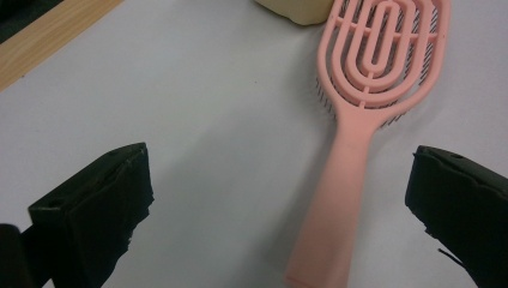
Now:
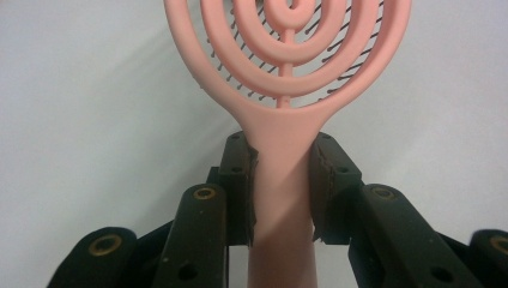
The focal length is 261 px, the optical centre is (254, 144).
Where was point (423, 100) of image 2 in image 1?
[496, 113]
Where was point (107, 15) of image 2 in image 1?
[169, 45]
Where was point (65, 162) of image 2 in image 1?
hidden
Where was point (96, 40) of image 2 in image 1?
[160, 68]
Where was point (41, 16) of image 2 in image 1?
[111, 49]
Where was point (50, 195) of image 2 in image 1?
hidden
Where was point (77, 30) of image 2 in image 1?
[142, 60]
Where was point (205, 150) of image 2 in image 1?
[270, 169]
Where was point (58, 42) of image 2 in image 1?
[125, 71]
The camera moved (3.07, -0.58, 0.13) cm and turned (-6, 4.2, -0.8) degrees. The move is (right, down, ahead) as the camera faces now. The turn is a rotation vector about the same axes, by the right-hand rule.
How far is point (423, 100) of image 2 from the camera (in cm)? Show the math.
Same point in image 1: (496, 113)
Lens distortion: small
Without the rotation = (496, 113) rotated by (6, -4.2, 0.8) degrees = (467, 91)
Shift in x = 467 − 423 = 44 px
Pixels from centre = 467 − 254 = 213 px
Depth = (focal length × move right − pixels from centre × move ahead) ÷ shift = (261 × 3.07 − 213 × 0.13) ÷ 44 = (801.27 − 27.69) ÷ 44 = 773.58 ÷ 44 = 17.6 cm
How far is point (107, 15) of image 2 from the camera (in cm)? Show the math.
Same point in image 1: (169, 45)
Lens distortion: small
Without the rotation = (169, 45) rotated by (6, -4.2, 0.8) degrees = (144, 8)
Shift in x = 144 − 107 = 37 px
Pixels from centre = 144 − 254 = -110 px
Depth = (focal length × move right − pixels from centre × move ahead) ÷ shift = (261 × 3.07 − (-110) × 0.13) ÷ 37 = (801.27 − (-14.3)) ÷ 37 = 815.57 ÷ 37 = 22.0 cm
